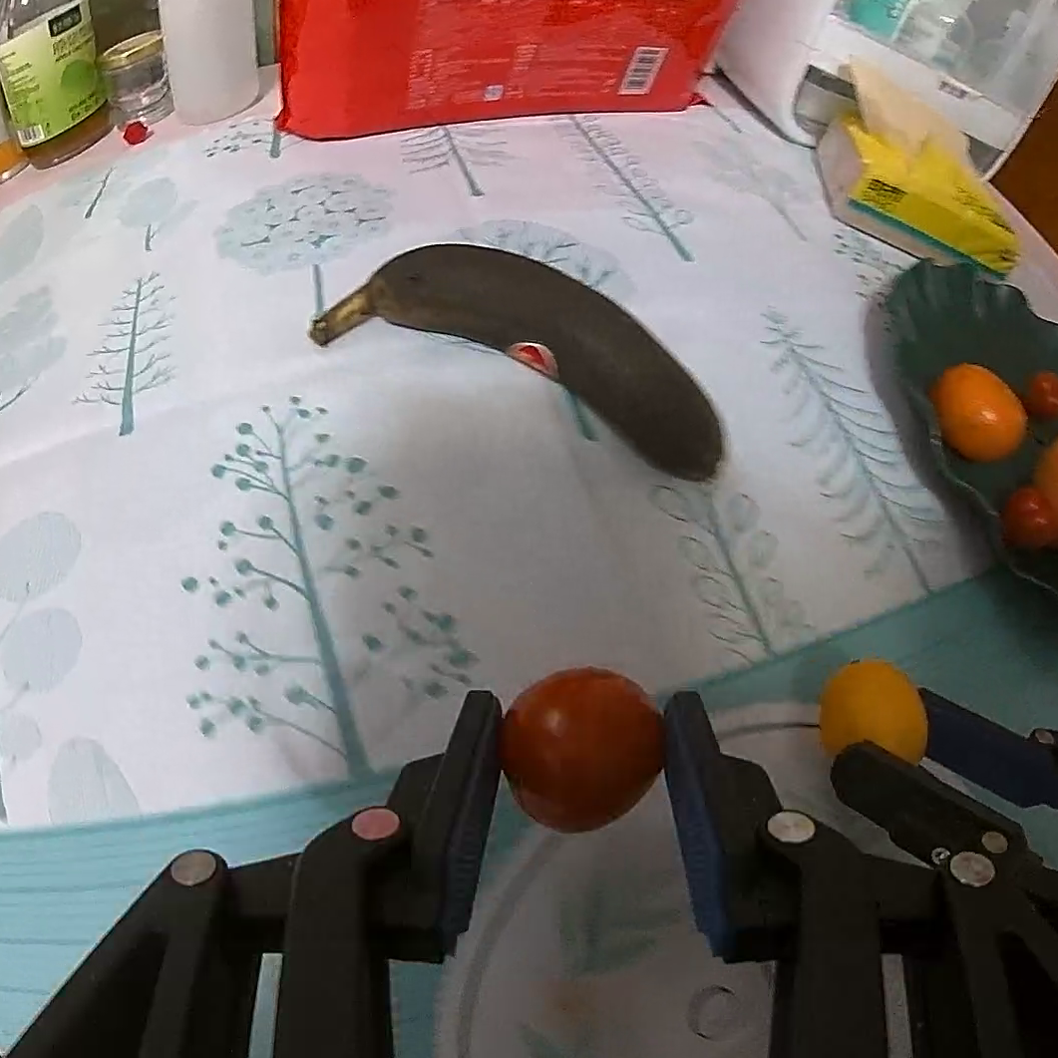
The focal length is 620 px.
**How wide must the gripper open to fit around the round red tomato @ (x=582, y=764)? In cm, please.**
Approx. 3.2 centimeters.

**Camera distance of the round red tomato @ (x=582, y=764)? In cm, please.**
Approx. 10.7 centimeters.

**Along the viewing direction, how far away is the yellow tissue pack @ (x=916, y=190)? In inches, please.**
Approx. 11.0 inches.

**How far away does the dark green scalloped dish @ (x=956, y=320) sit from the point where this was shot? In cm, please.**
Approx. 27.9 centimeters.

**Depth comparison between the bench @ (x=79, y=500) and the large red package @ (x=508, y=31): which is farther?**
The large red package.

